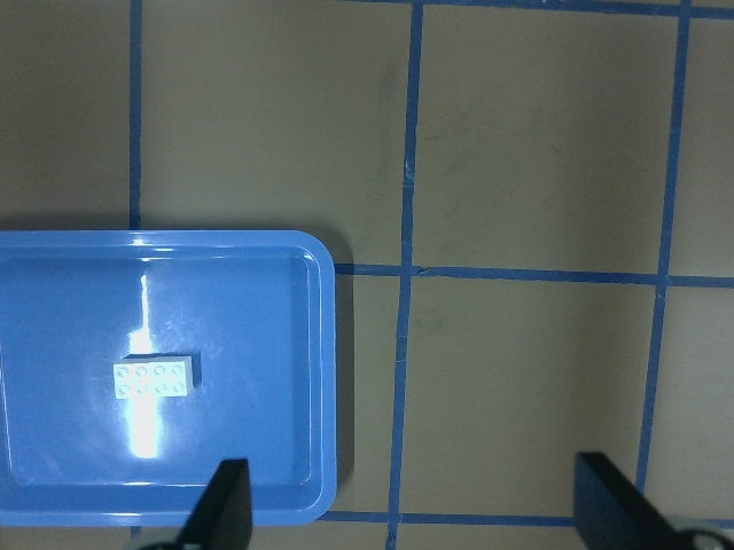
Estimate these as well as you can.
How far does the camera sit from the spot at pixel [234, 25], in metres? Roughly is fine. The spot at pixel [234, 25] sits about 0.46 m away.
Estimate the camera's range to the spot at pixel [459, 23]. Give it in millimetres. About 463 mm from the camera.
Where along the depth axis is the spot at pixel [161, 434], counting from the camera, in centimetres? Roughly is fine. About 50 cm.
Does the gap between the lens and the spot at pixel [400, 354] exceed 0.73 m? no
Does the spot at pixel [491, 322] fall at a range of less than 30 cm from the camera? no
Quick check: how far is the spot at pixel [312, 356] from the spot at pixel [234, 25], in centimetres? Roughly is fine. Close to 30 cm.
